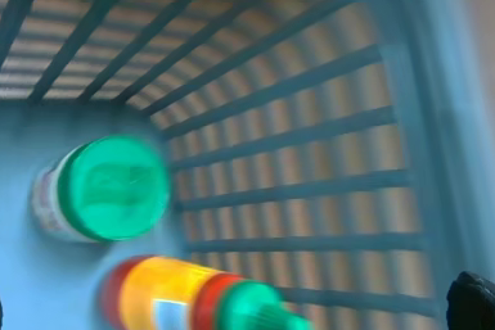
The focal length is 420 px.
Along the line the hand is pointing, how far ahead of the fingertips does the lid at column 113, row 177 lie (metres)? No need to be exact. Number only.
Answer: 0.15
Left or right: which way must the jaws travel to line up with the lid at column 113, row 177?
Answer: left
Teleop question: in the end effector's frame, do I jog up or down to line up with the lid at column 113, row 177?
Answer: down
